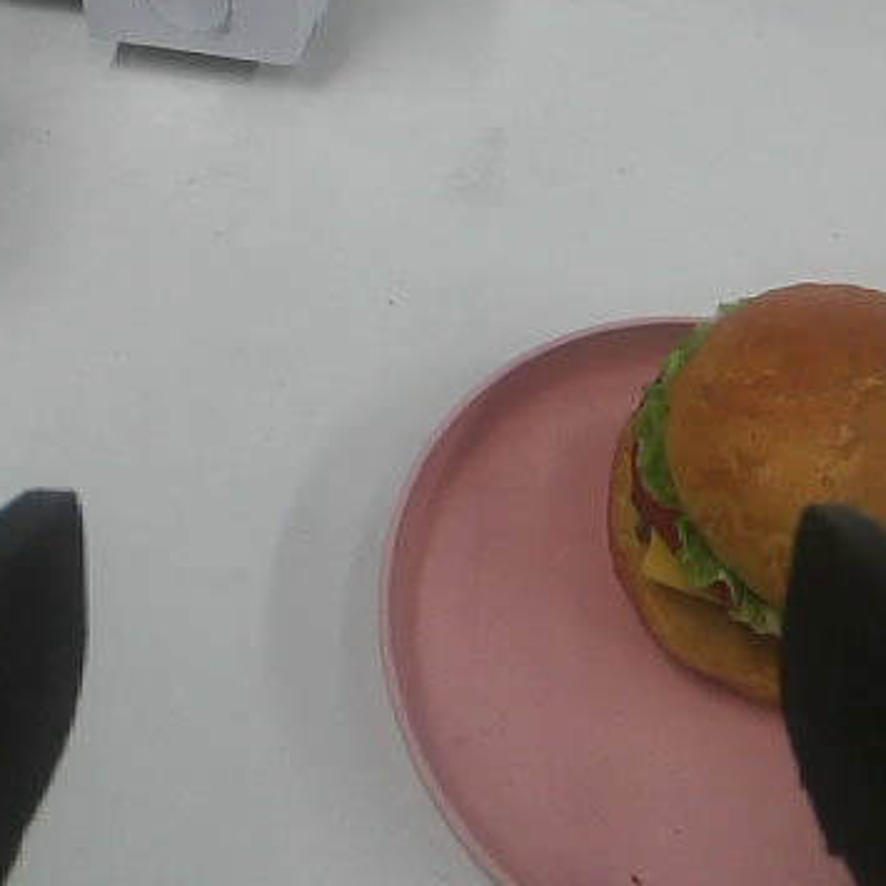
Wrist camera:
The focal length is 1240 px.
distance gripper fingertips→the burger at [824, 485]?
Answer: 19.0 centimetres
